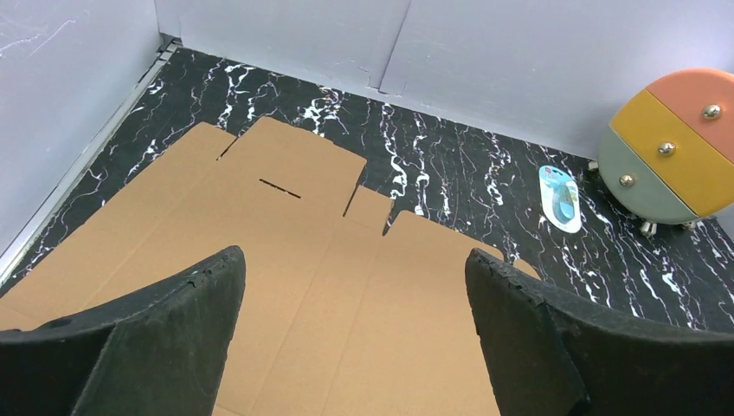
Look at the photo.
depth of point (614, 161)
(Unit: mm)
680 millimetres or so.
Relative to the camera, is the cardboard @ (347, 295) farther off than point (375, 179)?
no
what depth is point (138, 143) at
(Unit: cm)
It's about 48.0 centimetres away.
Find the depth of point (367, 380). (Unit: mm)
The camera is 374 millimetres from point (367, 380).
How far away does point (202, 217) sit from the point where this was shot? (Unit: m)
It's 0.438 metres away.
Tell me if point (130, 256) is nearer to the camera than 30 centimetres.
no
